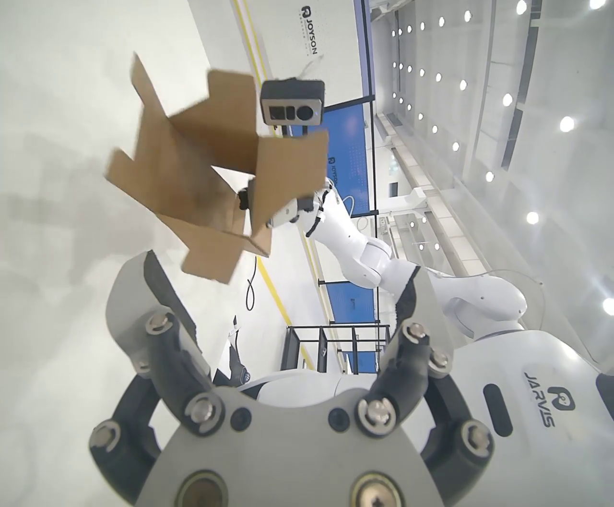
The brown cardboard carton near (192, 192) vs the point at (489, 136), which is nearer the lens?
the brown cardboard carton near (192, 192)
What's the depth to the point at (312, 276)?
3.989 m
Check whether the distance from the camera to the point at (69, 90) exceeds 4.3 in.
yes
